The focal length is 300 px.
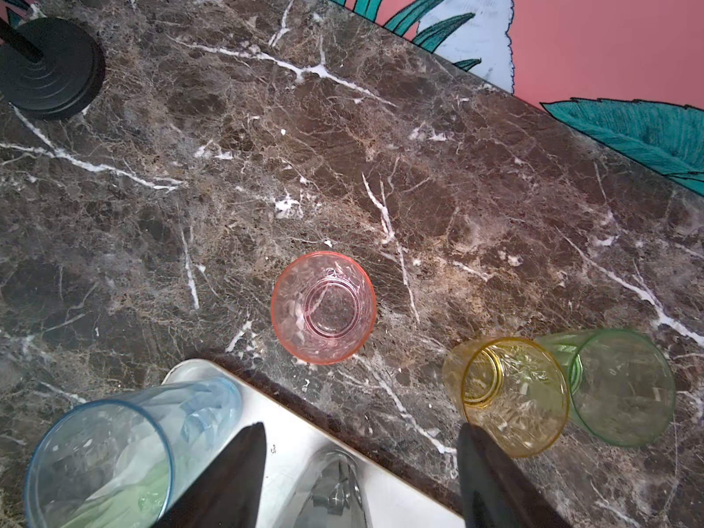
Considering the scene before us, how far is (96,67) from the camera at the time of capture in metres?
0.361

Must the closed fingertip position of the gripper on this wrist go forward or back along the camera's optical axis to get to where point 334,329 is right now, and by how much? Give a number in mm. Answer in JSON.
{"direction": "forward", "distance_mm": 225}

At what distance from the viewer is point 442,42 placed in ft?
1.201

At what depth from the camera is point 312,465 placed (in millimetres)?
283

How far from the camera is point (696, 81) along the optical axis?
0.272 meters

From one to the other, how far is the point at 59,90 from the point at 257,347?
13.95 inches

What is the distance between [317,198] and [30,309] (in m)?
0.332

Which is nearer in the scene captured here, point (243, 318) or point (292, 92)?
point (243, 318)

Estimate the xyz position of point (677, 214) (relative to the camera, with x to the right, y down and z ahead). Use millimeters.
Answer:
(375, -54, 333)

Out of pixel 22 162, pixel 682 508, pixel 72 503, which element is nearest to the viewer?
pixel 72 503

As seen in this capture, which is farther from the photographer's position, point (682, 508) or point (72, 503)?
point (682, 508)

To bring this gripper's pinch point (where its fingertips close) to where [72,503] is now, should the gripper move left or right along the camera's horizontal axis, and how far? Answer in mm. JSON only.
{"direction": "left", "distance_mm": 170}

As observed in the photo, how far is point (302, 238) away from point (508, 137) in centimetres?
26.7

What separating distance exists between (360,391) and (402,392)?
0.045 m

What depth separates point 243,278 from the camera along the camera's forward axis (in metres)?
0.330

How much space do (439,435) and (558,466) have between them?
126mm

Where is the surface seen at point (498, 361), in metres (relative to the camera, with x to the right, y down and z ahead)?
(0.156, 0.098, 0.308)

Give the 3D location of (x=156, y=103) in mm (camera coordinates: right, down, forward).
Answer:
(-231, -177, 364)

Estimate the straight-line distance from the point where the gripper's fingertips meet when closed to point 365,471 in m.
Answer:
0.249

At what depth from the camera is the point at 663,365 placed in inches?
8.88

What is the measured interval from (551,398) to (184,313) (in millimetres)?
359

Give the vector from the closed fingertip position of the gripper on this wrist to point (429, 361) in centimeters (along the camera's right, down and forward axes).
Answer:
(8.2, 4.5, 22.1)

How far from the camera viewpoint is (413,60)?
36.7 cm

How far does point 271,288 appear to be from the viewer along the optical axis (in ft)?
1.074

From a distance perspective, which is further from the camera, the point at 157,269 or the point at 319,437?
the point at 157,269

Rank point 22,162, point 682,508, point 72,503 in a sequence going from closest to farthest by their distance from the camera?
point 72,503, point 682,508, point 22,162

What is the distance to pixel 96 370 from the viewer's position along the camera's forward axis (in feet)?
1.043
